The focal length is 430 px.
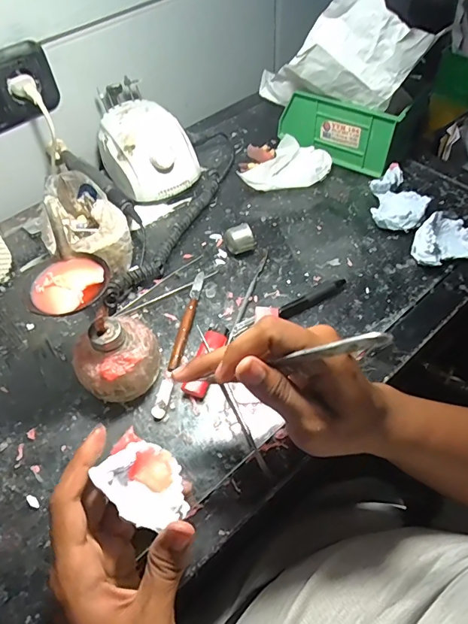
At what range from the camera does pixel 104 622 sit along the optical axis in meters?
0.236

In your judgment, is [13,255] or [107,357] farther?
[13,255]

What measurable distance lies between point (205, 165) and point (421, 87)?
55.3 centimetres

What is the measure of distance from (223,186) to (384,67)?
236mm

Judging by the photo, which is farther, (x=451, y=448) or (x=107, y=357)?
(x=107, y=357)

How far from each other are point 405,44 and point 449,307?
10.67 inches

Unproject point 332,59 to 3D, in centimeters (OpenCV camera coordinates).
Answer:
(10.9, -28.0, 47.2)

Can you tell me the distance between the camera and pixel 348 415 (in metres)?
0.272

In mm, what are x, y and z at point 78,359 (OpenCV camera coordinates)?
(-137, 42, 376)

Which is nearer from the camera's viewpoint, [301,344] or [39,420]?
[301,344]

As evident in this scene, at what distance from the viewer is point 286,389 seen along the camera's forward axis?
0.871 feet

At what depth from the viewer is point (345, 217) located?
0.533 metres

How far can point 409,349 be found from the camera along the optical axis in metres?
0.418

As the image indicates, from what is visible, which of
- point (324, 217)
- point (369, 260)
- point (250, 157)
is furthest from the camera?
point (250, 157)

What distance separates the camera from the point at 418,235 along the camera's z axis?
0.466 metres

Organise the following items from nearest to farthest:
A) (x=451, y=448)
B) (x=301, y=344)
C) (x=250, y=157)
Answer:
(x=301, y=344) < (x=451, y=448) < (x=250, y=157)

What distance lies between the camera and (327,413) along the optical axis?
269mm

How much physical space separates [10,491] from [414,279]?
17.41 inches

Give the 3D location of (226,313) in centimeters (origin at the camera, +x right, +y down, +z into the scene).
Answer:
(-0.8, 0.2, 45.4)

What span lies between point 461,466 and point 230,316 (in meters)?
0.245

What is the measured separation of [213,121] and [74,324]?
421mm

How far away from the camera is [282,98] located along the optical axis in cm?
59.3

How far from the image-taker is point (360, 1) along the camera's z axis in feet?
1.404
